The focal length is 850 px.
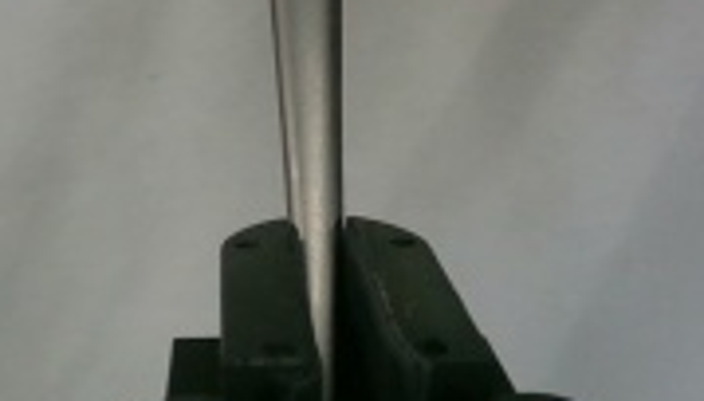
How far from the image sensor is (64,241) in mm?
155

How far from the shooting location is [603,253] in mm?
185

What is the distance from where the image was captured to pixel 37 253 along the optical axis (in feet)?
0.504

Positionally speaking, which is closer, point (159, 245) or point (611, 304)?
point (159, 245)

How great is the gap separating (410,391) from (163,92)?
0.109m

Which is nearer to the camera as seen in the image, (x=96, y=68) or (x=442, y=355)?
(x=442, y=355)

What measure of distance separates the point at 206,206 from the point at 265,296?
8.6cm

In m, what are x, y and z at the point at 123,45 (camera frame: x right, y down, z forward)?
(-0.045, -0.031, 0.165)

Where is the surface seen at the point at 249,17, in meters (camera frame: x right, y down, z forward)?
(-0.021, -0.037, 0.173)

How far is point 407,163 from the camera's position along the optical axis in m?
0.177

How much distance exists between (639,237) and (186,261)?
9.5 cm

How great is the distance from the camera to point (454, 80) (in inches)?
7.18

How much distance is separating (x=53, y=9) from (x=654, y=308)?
0.450ft

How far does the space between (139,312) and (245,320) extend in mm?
85

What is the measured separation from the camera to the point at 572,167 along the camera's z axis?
0.611ft

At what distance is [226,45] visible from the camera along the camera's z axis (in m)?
0.170

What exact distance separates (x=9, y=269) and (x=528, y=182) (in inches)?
4.16

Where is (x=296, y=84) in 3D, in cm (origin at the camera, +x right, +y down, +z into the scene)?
(-0.6, -1.3, 9.4)

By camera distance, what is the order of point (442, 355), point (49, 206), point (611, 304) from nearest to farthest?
point (442, 355) → point (49, 206) → point (611, 304)

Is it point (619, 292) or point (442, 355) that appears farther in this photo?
point (619, 292)

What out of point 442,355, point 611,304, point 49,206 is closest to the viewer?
point 442,355

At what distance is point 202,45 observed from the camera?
0.169m

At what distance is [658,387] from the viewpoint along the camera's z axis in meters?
0.183
